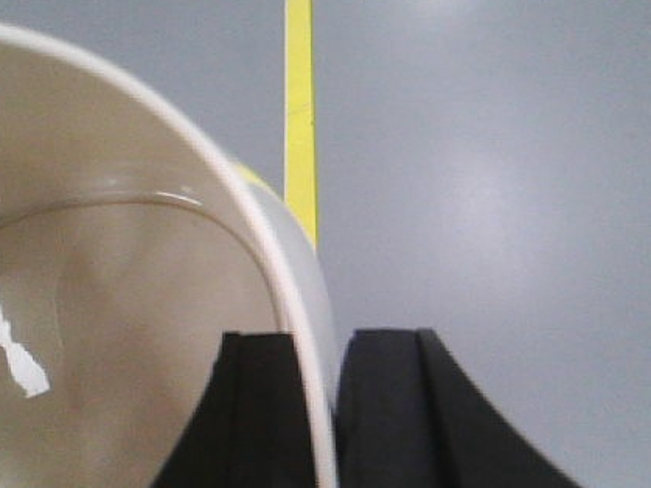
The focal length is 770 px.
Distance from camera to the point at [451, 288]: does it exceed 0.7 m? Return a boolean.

true

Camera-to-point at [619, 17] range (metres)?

It's 1.60 m away.

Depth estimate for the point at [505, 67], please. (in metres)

Looks like 1.53 m.

